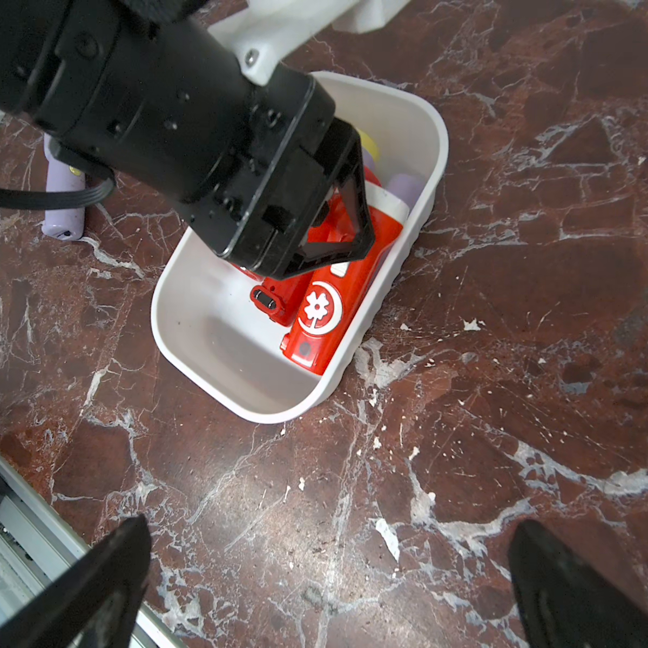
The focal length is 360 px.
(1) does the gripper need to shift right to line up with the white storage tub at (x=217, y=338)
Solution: no
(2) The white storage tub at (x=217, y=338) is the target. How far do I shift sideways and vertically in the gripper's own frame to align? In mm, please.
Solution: 103 mm left, 72 mm down
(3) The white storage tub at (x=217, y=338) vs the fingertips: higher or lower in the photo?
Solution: higher
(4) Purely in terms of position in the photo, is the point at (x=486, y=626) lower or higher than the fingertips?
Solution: lower
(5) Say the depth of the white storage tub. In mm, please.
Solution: 337 mm
